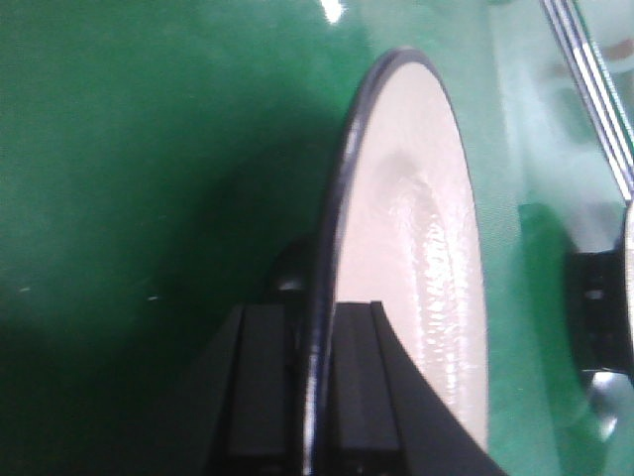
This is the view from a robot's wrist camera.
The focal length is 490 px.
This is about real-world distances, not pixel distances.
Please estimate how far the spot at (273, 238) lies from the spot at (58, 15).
104 millimetres
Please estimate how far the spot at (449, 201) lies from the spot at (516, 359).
179 millimetres
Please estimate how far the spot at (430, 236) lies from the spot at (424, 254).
8 millimetres
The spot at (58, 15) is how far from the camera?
150 millimetres
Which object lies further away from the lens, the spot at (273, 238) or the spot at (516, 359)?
the spot at (516, 359)
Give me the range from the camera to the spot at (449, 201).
221 millimetres
